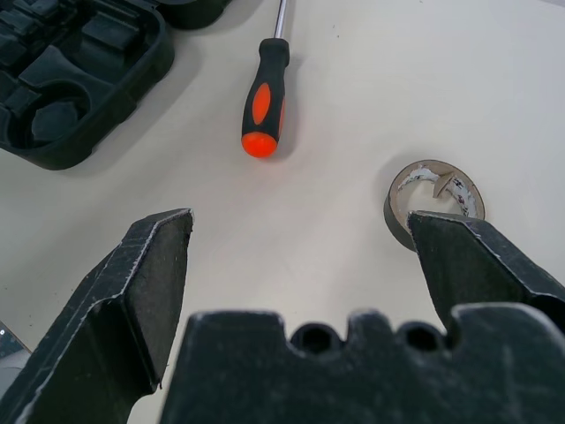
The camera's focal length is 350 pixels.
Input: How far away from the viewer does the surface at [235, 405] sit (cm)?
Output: 4.1
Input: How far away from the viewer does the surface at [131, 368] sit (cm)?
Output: 6.4
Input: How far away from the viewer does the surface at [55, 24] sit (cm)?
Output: 27.8
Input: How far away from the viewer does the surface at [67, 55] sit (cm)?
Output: 26.2
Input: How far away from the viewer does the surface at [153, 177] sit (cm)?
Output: 24.1
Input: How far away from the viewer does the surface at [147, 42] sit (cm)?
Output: 26.9
